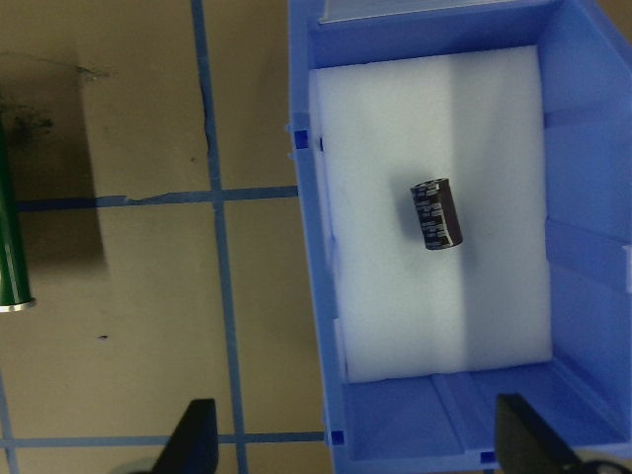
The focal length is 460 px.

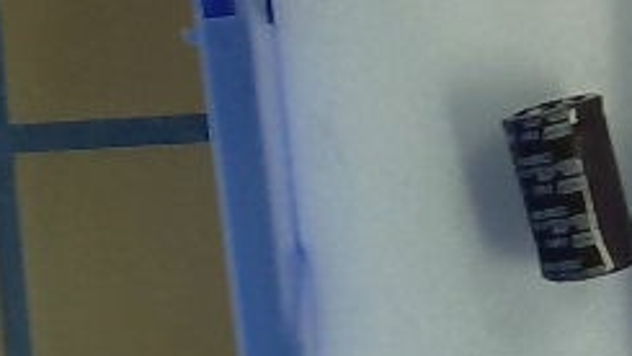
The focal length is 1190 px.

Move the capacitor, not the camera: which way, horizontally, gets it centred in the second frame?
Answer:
left
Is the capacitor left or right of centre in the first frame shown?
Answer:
right
